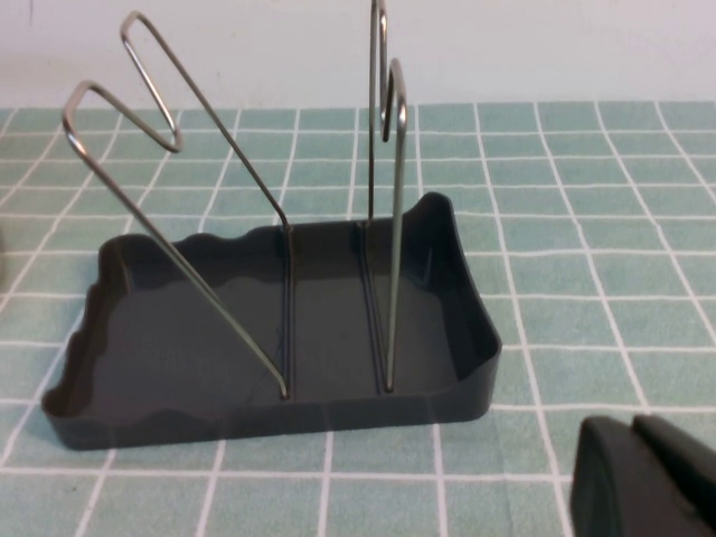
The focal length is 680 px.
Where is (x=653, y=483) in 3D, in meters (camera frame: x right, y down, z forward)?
(0.040, 0.027, 0.093)

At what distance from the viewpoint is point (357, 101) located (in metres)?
0.563

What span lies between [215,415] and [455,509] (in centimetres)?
10.9

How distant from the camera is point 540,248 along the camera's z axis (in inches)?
16.20

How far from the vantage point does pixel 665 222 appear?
17.01 inches

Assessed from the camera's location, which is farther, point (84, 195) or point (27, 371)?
point (84, 195)

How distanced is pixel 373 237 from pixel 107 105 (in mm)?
280

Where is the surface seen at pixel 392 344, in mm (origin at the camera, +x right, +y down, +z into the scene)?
(17, 28, 312)

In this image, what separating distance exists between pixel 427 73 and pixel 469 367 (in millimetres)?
292

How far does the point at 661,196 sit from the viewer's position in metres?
0.453

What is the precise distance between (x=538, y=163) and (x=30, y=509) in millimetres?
377

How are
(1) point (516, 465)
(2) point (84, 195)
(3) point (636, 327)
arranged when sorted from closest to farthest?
1. (1) point (516, 465)
2. (3) point (636, 327)
3. (2) point (84, 195)

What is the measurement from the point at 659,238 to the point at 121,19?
0.434 meters

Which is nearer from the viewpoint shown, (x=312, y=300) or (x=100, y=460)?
(x=100, y=460)

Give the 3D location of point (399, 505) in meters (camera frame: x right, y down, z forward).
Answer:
(0.018, 0.092, 0.282)

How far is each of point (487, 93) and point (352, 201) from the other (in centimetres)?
17.8

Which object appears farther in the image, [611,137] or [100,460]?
[611,137]

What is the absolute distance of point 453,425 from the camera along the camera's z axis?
313mm

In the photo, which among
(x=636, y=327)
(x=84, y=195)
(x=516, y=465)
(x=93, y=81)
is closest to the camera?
(x=516, y=465)

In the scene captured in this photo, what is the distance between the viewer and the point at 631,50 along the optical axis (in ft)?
1.734

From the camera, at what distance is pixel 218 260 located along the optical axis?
0.398m

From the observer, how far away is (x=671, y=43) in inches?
20.63

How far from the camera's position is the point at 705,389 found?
1.083 feet
